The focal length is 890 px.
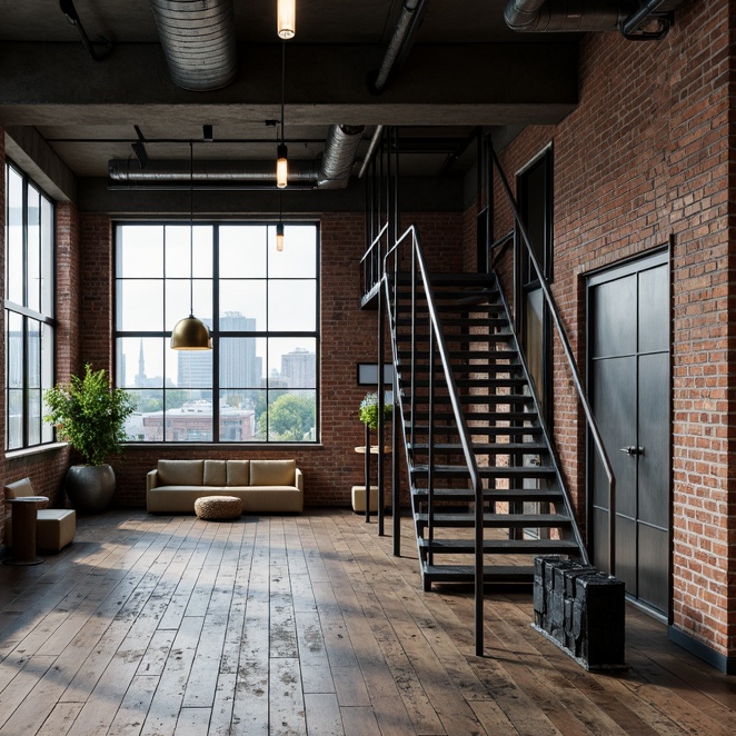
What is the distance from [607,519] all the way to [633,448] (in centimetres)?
81

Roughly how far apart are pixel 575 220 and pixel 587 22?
5.96 feet

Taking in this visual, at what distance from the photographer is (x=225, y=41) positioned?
5892mm

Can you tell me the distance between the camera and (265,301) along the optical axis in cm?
1176

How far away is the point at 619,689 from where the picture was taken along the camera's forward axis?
173 inches

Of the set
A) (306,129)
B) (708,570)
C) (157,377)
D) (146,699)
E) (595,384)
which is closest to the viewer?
(146,699)

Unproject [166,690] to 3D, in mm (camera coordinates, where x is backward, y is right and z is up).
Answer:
(-4184, -964, -1540)

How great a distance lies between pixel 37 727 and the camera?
3658 mm

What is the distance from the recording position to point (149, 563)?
7.44 meters

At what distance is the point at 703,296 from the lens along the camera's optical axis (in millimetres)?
4973

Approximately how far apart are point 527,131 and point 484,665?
5.36 meters

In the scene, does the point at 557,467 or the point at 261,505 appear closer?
the point at 557,467

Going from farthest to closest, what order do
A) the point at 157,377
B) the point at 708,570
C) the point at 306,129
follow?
the point at 157,377 → the point at 306,129 → the point at 708,570

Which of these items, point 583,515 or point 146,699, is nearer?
point 146,699

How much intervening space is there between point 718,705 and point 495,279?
5.51 meters

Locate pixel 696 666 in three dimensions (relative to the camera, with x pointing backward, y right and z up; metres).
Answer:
(-4.81, 1.70, -1.56)

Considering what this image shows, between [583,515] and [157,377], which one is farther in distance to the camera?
[157,377]

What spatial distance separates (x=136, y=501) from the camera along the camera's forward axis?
443 inches

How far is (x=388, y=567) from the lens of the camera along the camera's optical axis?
7.35 m

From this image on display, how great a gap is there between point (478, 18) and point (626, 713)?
489cm

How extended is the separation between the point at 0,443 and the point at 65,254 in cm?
416

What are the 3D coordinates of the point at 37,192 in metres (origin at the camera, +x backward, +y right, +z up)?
(-9.86, -3.78, 2.00)

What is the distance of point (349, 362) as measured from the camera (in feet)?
38.3
